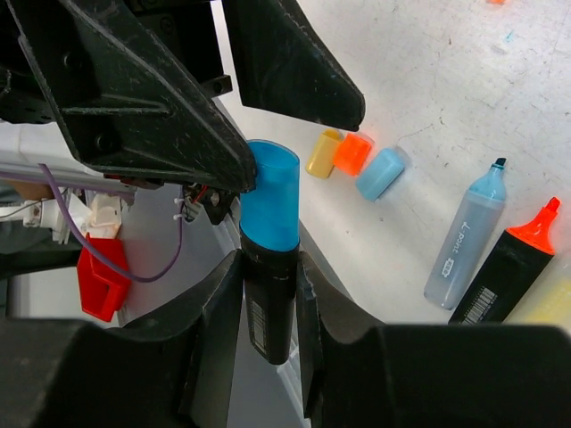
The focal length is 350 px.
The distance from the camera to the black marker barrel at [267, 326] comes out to 6.0 inches.
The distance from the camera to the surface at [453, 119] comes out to 9.7 inches.
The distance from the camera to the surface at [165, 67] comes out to 4.1 inches.
